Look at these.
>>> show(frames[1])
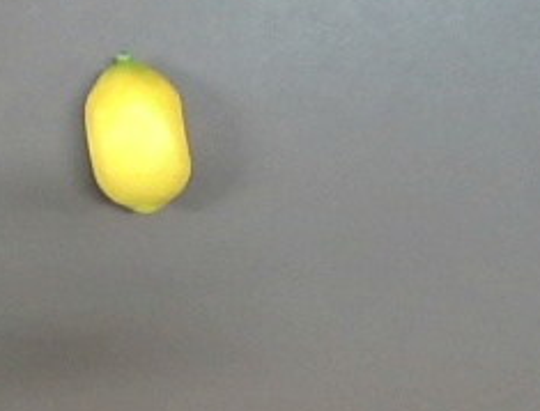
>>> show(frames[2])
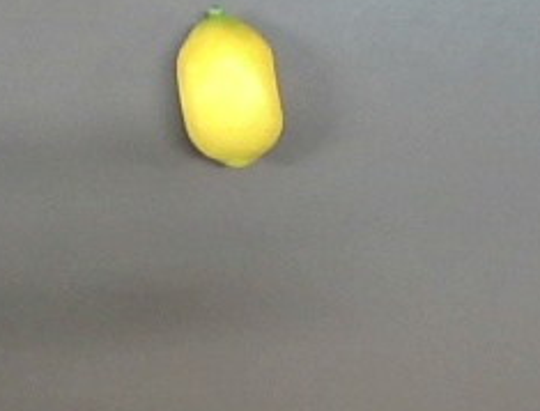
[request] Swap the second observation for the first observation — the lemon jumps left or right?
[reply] left
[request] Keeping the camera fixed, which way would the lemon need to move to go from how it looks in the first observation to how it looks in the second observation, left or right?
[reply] right
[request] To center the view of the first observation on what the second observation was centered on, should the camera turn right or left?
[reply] left
